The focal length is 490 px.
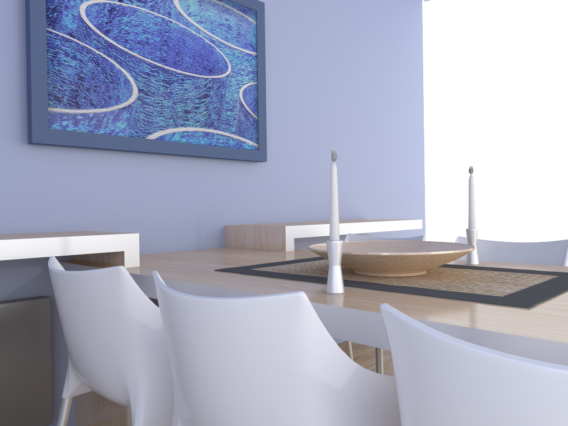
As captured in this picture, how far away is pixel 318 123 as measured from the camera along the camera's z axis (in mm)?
3230

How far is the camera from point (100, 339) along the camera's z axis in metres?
1.21

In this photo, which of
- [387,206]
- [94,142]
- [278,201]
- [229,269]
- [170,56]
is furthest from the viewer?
[387,206]

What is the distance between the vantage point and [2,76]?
190 centimetres

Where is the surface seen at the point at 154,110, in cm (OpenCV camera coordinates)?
(-60, -48, 229)

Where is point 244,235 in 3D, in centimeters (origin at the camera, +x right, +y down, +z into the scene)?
(-21, 12, 256)

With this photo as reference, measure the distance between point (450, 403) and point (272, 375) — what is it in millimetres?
319

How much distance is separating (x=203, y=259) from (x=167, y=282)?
22.9 inches

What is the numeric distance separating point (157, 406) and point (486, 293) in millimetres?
828

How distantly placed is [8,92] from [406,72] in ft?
9.96

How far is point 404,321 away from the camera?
0.60m

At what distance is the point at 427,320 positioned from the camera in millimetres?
867

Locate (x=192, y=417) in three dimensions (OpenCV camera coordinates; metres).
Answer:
(-0.18, 0.40, 0.96)

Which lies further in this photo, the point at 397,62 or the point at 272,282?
the point at 397,62

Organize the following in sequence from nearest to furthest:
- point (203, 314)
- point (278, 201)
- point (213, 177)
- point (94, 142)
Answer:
1. point (203, 314)
2. point (94, 142)
3. point (213, 177)
4. point (278, 201)

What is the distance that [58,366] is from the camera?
6.70ft

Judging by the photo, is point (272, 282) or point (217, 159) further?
point (217, 159)

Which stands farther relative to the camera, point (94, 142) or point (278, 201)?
point (278, 201)

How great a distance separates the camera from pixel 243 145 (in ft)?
8.78

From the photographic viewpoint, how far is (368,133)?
143 inches

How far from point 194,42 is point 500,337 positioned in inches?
83.7

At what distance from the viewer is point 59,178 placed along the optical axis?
2.05 meters

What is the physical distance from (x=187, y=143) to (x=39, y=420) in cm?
134
